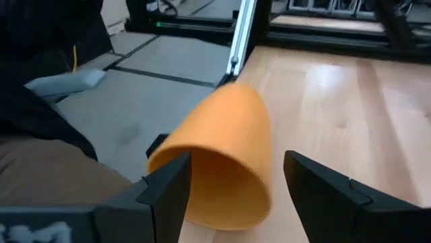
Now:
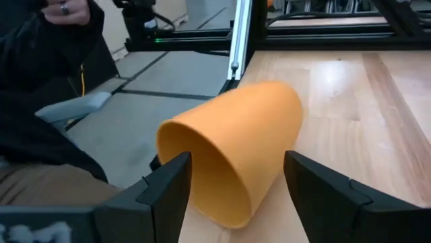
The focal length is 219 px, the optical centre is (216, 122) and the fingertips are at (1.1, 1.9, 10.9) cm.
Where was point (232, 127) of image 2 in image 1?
[232, 129]
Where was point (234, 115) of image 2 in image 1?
[234, 117]
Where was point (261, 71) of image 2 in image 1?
[259, 69]
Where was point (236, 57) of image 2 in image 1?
[236, 51]
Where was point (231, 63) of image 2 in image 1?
[231, 58]
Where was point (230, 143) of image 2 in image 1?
[229, 145]
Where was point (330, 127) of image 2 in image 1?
[318, 131]
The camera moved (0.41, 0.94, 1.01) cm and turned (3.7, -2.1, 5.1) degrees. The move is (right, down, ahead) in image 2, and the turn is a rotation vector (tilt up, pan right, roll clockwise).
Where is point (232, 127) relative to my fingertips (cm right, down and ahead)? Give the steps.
Same point in image 1: (232, 129)
Lens distortion: small
Without the rotation = (232, 129) rotated by (-3.7, 2.1, -5.1) degrees = (241, 141)
Disparity in y = 141 - 127 = 14 px
Pixels from centre = 141 - 122 = 19 px
Depth = (focal length · move down - pixels from centre · move ahead) / disparity = (219 · 0.94 - 19 · 1.01) / 14 = (205.86 - 19.19) / 14 = 186.67 / 14 = 13.3 cm
Right of the camera = (x - centre x) · depth / focal length = (232 - 216) · 13.3 / 219 = 1.0 cm
Down from the camera = (y - centre y) · depth / focal length = (127 - 122) · 13.3 / 219 = 0.3 cm
From the fingertips = (right, down, depth) - fingertips = (1.0, 0.3, 13.3) - (1.1, 1.9, 10.9) = (-0.1, -1.6, 2.4) cm
Between the fingers? no
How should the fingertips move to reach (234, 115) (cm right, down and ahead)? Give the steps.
Same point in image 1: (234, 117)
Lens distortion: small
Without the rotation = (234, 117) rotated by (-3.7, 2.1, -5.1) degrees = (242, 129)
Disparity in y = 129 - 115 = 14 px
Pixels from centre = 129 - 122 = 7 px
Depth = (focal length · move down - pixels from centre · move ahead) / disparity = (219 · 0.94 - 7 · 1.01) / 14 = (205.86 - 7.07) / 14 = 198.79 / 14 = 14.2 cm
Right of the camera = (x - centre x) · depth / focal length = (234 - 216) · 14.2 / 219 = 1.2 cm
Down from the camera = (y - centre y) · depth / focal length = (115 - 122) · 14.2 / 219 = -0.5 cm
From the fingertips = (right, down, depth) - fingertips = (1.2, -0.5, 14.2) - (1.1, 1.9, 10.9) = (0.1, -2.4, 3.3) cm
Between the fingers? no
